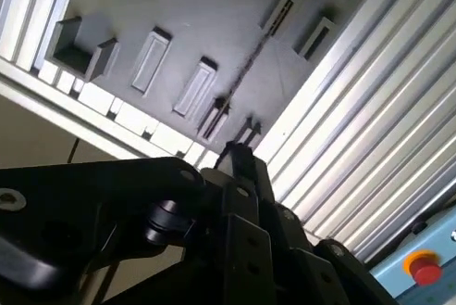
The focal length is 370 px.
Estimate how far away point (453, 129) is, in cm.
35.8
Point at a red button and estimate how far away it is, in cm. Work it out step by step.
Location: (426, 273)
Edges: (410, 271), (441, 271)
Span in the image = 441 - 410 = 31 px
Physical span: about 3.0 cm
Distance = focal length * physical span / span in the image = 370 * 3.0 / 31 = 35.8 cm
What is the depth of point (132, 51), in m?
0.32
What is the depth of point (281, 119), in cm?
35.9
